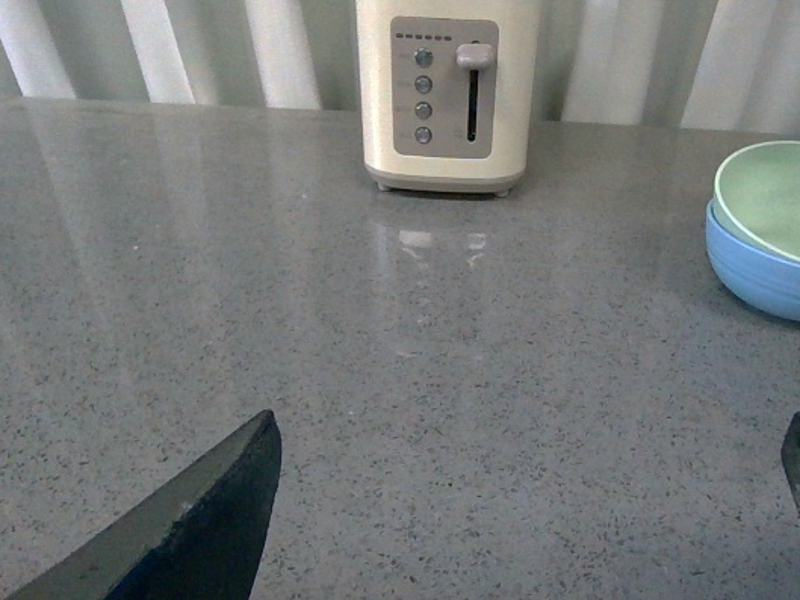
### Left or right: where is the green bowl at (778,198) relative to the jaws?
Right.

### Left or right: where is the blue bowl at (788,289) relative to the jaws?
Right.

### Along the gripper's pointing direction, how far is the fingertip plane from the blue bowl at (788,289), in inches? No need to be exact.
About 10 inches.

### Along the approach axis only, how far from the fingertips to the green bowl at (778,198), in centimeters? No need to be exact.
About 35 centimeters.

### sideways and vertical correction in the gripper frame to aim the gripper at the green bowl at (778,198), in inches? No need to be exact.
9 inches to the right; 3 inches down.

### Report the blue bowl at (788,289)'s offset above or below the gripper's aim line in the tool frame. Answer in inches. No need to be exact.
4 inches down.

